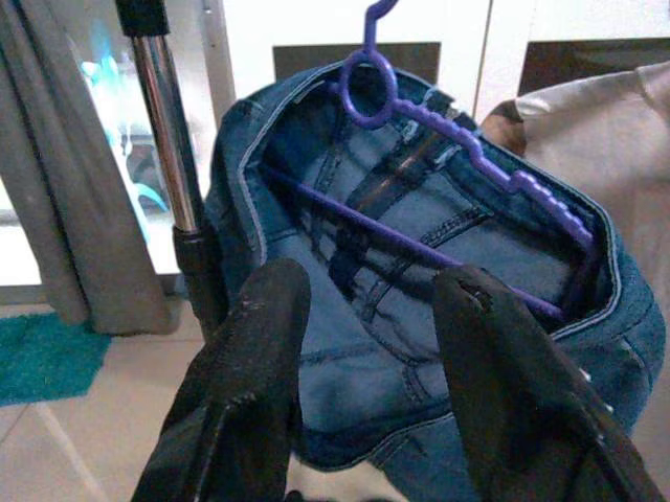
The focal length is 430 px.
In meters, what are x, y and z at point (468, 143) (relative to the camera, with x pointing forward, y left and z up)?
(0.220, -0.067, 0.055)

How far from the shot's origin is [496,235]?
0.765 feet

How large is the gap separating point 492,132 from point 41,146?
36.10 inches

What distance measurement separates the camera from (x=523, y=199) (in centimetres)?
21.9

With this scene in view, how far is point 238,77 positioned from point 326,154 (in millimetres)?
463

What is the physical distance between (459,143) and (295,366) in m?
0.181

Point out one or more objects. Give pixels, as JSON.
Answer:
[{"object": "purple hanger", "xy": [485, 165]}]

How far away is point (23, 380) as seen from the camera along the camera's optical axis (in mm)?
1038

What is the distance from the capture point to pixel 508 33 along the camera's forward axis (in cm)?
67.0

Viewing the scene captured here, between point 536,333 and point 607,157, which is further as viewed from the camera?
point 607,157

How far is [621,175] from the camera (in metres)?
0.322

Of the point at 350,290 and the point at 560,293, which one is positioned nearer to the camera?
the point at 560,293

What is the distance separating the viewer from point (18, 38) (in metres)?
0.757

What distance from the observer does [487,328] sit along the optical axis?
0.073 m

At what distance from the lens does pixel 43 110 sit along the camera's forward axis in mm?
849

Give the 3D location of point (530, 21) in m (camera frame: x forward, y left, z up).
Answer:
(0.661, -0.298, 0.358)

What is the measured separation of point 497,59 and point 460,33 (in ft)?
0.257

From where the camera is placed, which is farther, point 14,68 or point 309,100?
point 14,68
